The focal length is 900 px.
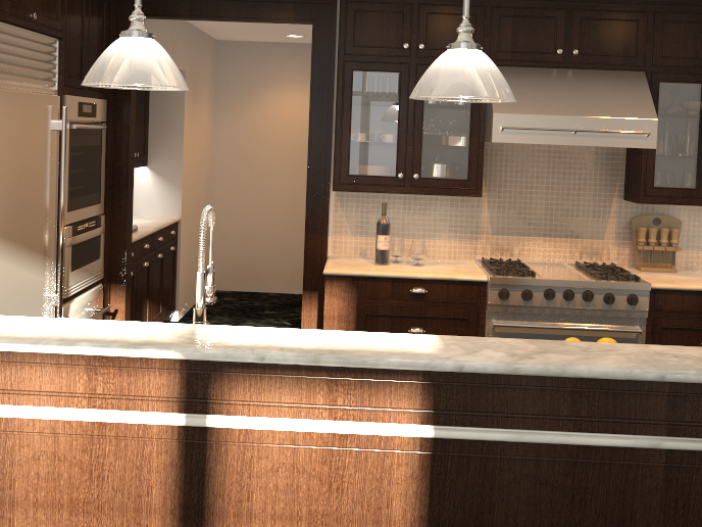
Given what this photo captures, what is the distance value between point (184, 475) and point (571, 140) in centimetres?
330

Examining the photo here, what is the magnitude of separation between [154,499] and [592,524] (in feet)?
3.97

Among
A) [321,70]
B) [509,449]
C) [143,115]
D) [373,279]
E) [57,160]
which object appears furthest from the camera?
[143,115]

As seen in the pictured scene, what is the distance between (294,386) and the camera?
252 cm

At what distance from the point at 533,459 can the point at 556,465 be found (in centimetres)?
7

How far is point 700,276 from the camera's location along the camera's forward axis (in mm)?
5533

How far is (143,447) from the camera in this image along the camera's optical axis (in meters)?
2.55

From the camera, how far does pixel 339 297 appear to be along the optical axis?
17.1 feet

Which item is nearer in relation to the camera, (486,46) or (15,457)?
(15,457)

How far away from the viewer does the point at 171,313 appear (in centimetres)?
775

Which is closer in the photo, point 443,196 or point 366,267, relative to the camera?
point 366,267

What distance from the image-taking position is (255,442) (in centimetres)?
254

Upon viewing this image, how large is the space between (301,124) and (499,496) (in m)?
7.00

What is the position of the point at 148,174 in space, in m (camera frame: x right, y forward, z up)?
(-1.75, 7.73, 0.77)

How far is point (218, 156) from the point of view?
9.24m

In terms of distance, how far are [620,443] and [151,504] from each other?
1.30 meters

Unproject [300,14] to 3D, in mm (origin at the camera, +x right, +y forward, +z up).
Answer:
(-320, 5576, 1569)

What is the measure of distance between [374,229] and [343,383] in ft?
10.8

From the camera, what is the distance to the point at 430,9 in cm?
527

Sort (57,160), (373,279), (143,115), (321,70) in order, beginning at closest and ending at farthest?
(57,160) → (373,279) → (321,70) → (143,115)

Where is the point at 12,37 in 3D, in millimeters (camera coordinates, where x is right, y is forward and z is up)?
(-1553, 4034, 1034)

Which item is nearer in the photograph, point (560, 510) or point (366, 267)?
point (560, 510)

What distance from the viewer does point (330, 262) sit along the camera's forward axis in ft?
17.9
